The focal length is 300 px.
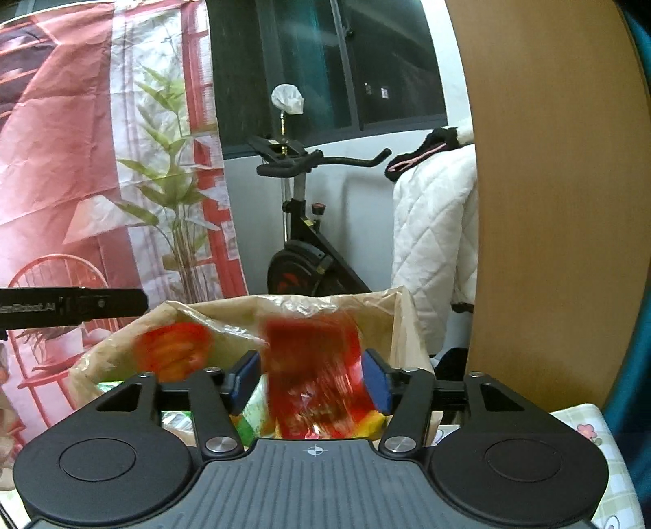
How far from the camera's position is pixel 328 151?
1.36m

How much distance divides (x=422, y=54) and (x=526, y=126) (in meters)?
0.99

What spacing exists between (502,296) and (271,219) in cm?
135.5

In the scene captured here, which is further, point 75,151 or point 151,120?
point 151,120

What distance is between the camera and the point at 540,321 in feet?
1.31

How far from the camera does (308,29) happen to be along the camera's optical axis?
4.303ft

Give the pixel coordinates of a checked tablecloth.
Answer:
(588,433)

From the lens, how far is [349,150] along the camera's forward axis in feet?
4.17

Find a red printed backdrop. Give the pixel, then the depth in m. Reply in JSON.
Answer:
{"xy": [81, 163], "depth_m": 0.676}

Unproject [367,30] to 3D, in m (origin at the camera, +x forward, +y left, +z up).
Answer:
(1.063, -0.258, 1.233)

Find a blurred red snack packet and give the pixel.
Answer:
(317,374)

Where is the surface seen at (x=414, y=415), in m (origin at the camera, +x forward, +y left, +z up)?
(0.068, -0.025, -0.032)

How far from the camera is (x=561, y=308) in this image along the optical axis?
36.5 centimetres

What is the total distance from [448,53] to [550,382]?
105.9cm

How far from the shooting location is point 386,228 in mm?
1281

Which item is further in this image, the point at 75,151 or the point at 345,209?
the point at 345,209

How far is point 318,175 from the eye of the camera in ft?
4.75

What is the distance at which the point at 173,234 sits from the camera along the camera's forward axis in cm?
95.6

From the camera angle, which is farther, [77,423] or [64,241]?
[64,241]

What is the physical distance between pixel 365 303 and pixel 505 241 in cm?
28.5
